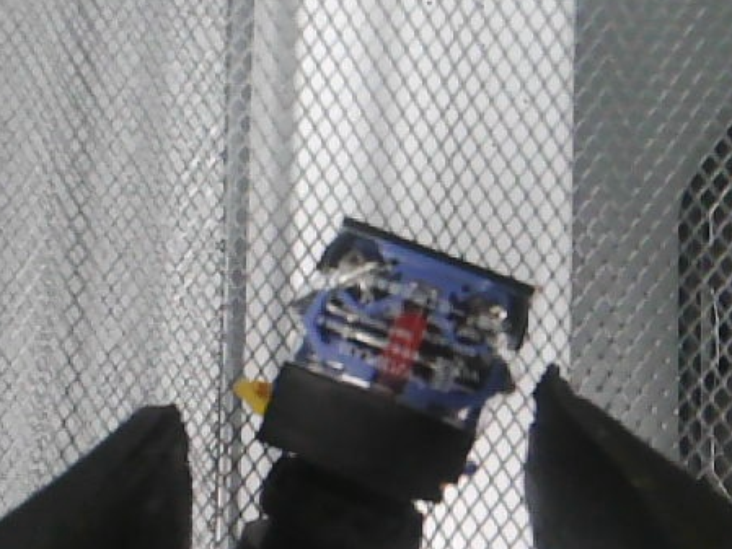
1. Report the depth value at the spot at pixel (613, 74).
about 24.1 centimetres
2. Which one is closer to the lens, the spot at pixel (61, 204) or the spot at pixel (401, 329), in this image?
the spot at pixel (401, 329)
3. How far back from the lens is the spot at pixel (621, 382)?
about 23.3 centimetres
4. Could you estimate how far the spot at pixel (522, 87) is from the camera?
about 24.2 centimetres
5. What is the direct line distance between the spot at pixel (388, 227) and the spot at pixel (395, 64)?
about 5.1 centimetres
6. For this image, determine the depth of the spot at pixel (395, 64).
about 24.8 centimetres
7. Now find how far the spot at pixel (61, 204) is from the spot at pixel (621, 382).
about 18.0 centimetres
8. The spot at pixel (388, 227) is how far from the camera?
about 24.7 centimetres
